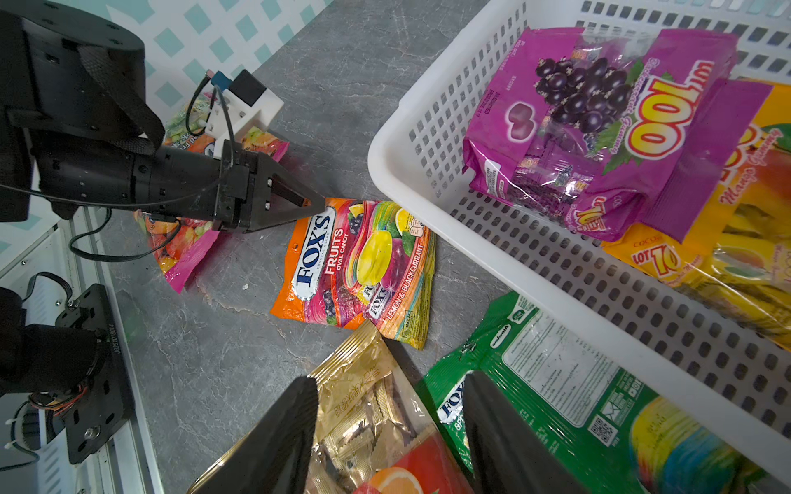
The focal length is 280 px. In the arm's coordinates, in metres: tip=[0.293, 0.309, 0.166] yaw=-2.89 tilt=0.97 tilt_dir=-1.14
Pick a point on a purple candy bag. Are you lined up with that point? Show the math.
Purple candy bag: pixel (578, 114)
Spot straight below the gripper: (437, 397)
Error right in the picture ≈ 0.133 m
Error up in the picture ≈ 0.188 m
Picture right, in the arm's axes = (cos(yaw), sin(yaw)) = (cos(-2.89), sin(-2.89)) = (-0.969, -0.249)
Picture up, in the arm's axes = (-sin(yaw), cos(yaw)) = (0.249, -0.969)
Move = error right × picture right + error up × picture up = 0.133 × (-0.969, -0.249) + 0.188 × (0.249, -0.969) = (-0.082, -0.215) m
New position = tip + move = (0.293, 0.309) + (-0.082, -0.215) = (0.211, 0.094) m
Distance to move = √((-0.082)² + (-0.215)²) = 0.230 m
Lined up (within 0.02 m)? 0.230 ≥ 0.02, so no
